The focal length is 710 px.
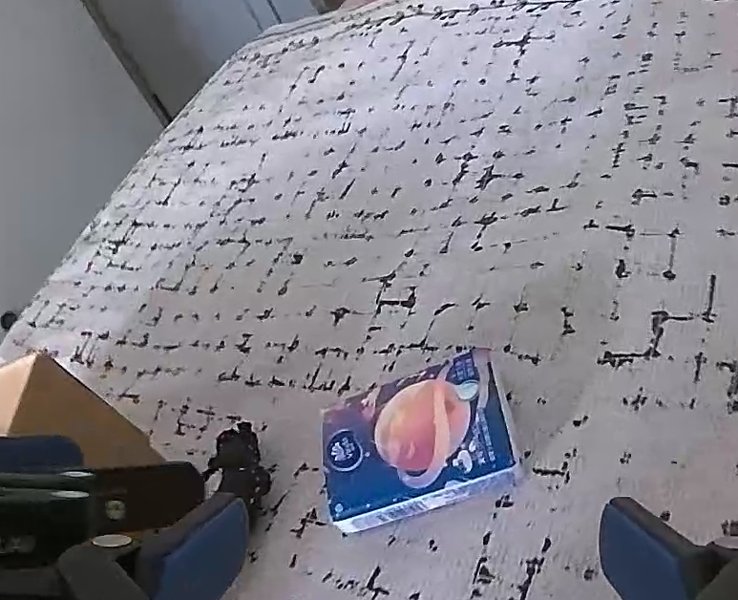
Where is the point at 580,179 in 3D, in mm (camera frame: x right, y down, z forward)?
(106, -62, 345)

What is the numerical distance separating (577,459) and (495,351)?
66 mm

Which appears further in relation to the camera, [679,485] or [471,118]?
[471,118]

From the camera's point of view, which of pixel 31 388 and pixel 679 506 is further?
pixel 31 388

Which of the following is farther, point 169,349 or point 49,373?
point 169,349

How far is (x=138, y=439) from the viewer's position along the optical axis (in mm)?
327

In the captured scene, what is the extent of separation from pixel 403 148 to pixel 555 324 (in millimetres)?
206

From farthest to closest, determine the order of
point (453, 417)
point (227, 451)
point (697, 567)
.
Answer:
point (227, 451)
point (453, 417)
point (697, 567)

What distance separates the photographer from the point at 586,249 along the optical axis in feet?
0.993

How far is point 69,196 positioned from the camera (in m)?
1.565

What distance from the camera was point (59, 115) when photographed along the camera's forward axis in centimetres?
152.9

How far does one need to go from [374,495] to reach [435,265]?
0.451 ft

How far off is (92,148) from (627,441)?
5.352ft

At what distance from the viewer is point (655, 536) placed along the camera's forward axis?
10.2cm

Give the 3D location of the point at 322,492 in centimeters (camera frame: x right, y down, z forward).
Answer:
(-2.0, 7.8, 28.5)

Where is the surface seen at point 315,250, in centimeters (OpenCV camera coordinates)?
(-3.2, -2.9, 42.1)

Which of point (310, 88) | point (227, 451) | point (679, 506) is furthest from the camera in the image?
point (310, 88)

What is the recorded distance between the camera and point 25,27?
4.671 feet

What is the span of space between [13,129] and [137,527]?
1531 mm

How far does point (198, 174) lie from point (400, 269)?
26.5cm

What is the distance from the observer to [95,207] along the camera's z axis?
1.632 meters

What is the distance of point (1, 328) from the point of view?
4.669ft

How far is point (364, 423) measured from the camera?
268mm
